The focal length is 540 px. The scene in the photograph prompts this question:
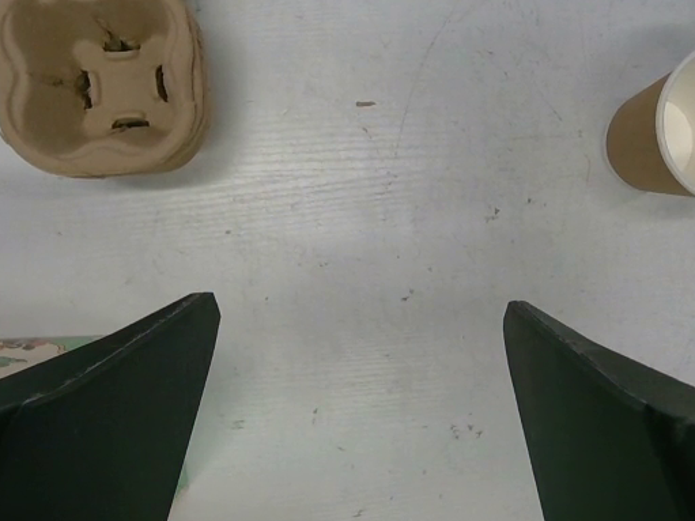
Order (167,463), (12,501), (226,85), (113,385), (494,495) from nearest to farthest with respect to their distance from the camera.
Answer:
(12,501), (113,385), (167,463), (226,85), (494,495)

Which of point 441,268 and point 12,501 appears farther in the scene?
point 441,268

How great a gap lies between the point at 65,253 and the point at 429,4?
11.37 inches

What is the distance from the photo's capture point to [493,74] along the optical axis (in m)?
0.35

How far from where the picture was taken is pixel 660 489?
66 mm

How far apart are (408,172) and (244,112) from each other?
0.376 feet

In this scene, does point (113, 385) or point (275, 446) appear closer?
point (113, 385)

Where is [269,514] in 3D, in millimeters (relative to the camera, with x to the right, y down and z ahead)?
(-53, 175, 374)

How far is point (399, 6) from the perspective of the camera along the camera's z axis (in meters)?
0.34

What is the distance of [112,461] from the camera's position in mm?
97

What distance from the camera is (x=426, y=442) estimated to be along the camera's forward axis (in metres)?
0.37

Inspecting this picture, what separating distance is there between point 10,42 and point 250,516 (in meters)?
0.32

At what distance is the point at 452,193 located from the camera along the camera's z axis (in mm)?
354

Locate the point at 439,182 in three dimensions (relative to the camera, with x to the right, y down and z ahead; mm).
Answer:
(62, -52, 353)

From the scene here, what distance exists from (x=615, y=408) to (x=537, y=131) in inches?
12.02

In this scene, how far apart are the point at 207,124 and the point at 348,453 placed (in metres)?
0.23

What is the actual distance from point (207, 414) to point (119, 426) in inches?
11.16

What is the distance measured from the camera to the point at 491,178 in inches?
13.88

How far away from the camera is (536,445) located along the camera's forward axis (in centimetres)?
11.8

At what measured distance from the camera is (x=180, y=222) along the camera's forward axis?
14.03 inches

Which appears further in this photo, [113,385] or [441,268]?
[441,268]

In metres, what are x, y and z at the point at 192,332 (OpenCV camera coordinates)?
(-0.038, 0.018, 0.136)

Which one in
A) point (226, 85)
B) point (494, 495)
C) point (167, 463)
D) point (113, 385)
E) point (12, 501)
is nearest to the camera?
point (12, 501)
